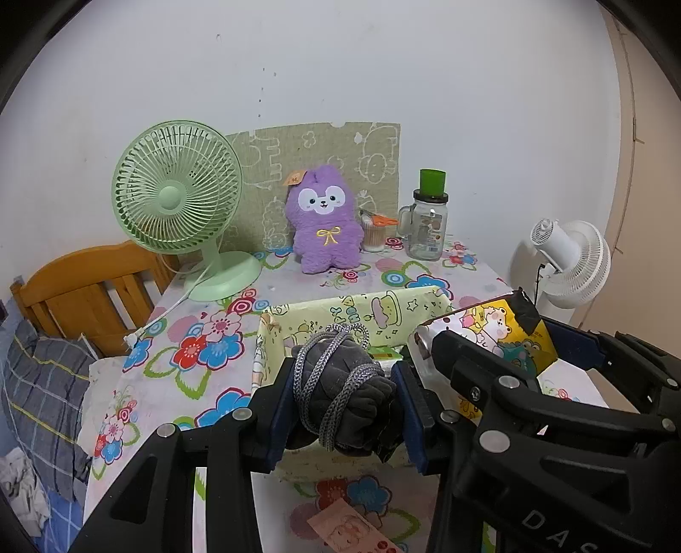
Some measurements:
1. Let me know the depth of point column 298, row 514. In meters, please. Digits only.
0.173
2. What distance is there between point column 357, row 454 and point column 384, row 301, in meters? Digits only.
0.190
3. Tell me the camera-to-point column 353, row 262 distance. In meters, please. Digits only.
0.503
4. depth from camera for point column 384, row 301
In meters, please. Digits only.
0.275
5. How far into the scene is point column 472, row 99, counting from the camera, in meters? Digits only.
0.445
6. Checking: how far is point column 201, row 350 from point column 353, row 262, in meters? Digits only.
0.315
